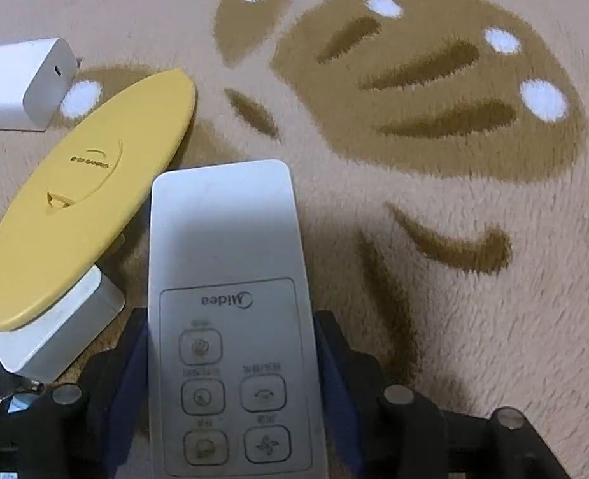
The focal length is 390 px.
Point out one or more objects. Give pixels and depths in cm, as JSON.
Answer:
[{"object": "flat white Midea remote", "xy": [233, 305], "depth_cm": 11.1}, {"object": "white charger cube", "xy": [14, 91], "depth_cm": 15.1}, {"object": "white block", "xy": [55, 337], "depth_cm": 10.8}, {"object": "smooth yellow oval lid", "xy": [86, 210], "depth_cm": 12.4}]

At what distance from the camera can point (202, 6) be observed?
20.3 cm

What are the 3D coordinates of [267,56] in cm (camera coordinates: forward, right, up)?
(17.9, -1.1, 9.0)

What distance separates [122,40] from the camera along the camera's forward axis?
195 mm

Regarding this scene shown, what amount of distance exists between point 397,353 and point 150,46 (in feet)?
0.641

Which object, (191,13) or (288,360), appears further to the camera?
(191,13)

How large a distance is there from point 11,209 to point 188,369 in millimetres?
96

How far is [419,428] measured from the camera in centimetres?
7.0

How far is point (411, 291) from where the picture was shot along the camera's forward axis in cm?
13.1

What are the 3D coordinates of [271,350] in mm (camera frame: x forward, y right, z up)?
(106, -6, -30)

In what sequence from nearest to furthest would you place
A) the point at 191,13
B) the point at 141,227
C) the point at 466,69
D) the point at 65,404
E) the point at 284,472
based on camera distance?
the point at 65,404 < the point at 284,472 < the point at 141,227 < the point at 466,69 < the point at 191,13

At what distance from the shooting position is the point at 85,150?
0.138 metres

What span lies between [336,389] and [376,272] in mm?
54

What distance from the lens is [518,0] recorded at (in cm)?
20.4

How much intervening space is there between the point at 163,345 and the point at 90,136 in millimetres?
95

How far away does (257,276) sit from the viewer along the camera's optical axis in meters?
0.115

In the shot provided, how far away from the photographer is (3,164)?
0.161 meters
